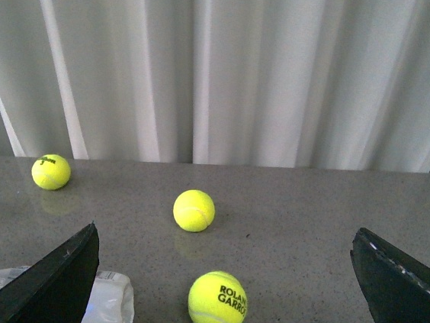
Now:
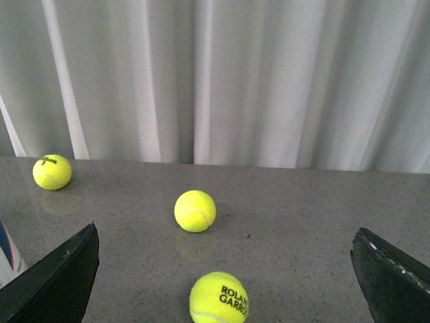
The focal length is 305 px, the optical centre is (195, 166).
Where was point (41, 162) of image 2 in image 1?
[40, 162]
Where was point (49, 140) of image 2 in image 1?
[48, 139]
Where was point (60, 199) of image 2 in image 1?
[59, 199]
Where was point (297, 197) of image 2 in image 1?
[296, 196]
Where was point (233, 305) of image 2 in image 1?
[232, 304]
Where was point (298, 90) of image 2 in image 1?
[297, 89]
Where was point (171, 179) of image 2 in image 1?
[170, 179]
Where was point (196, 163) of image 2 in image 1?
[195, 162]
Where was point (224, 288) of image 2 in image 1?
[223, 287]
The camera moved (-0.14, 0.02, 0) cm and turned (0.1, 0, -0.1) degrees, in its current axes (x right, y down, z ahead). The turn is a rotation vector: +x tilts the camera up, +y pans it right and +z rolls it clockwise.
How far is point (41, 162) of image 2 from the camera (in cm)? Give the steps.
In image 1: (40, 162)
Lens distortion: small
Corrected for the turn = (40, 162) rotated by (-0.1, 0, 0.1) degrees = (40, 162)
Disparity in x = 40 − 41 = -1 px, too small to triangulate
Depth ≈ 57.5 cm
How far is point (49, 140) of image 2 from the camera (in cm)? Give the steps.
In image 1: (48, 139)
Lens distortion: small
Corrected for the turn = (48, 139) rotated by (-0.1, 0, 0.1) degrees = (48, 139)
Disparity in x = 48 − 49 = -1 px, too small to triangulate
Depth ≈ 72.5 cm
